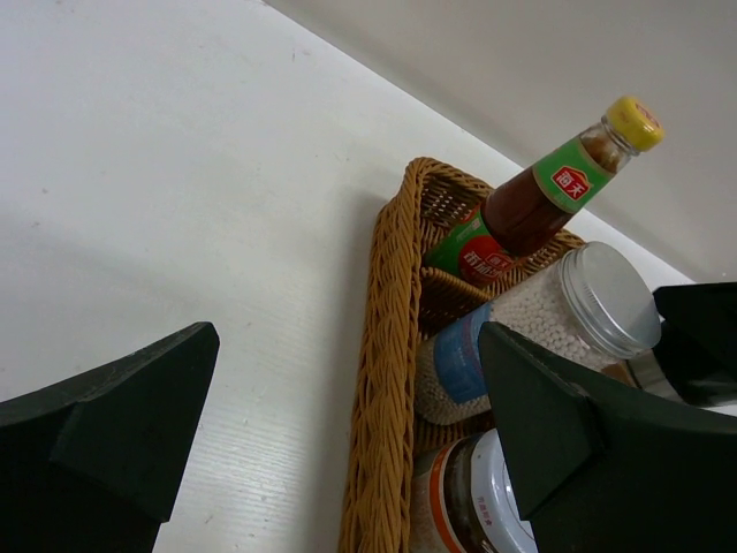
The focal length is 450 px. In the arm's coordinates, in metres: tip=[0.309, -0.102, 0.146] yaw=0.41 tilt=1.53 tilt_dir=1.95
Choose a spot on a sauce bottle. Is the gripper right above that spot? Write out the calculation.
Sauce bottle: at (518, 218)
Spot straight below the gripper: (224, 438)
Error right in the picture ~ 0.134 m
Error up in the picture ~ 0.131 m
Picture right, in the arm's axes = (cos(yaw), sin(yaw)) = (cos(0.41), sin(0.41)) = (0.917, 0.399)
Picture up, in the arm's axes = (-sin(yaw), cos(yaw)) = (-0.399, 0.917)
Move = error right * picture right + error up * picture up = 0.134 * (0.917, 0.399) + 0.131 * (-0.399, 0.917) = (0.071, 0.174) m
Target = tip + move = (0.309, -0.102) + (0.071, 0.174) = (0.380, 0.072) m
Distance to move = sqrt(0.071**2 + 0.174**2) = 0.188 m
Lined up (within 0.02 m)? 0.188 >= 0.02, so no
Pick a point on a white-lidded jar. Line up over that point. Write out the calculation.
White-lidded jar: at (587, 308)
Spot straight below the gripper: (224, 438)
Error right in the picture ~ 0.112 m
Error up in the picture ~ 0.033 m
Picture right, in the arm's axes = (cos(yaw), sin(yaw)) = (cos(0.41), sin(0.41)) = (0.917, 0.399)
Picture up, in the arm's axes = (-sin(yaw), cos(yaw)) = (-0.399, 0.917)
Move = error right * picture right + error up * picture up = 0.112 * (0.917, 0.399) + 0.033 * (-0.399, 0.917) = (0.090, 0.075) m
Target = tip + move = (0.309, -0.102) + (0.090, 0.075) = (0.399, -0.027) m
Distance to move = sqrt(0.090**2 + 0.075**2) = 0.117 m
Lined up before moving (within 0.02 m)? 0.117 >= 0.02, so no
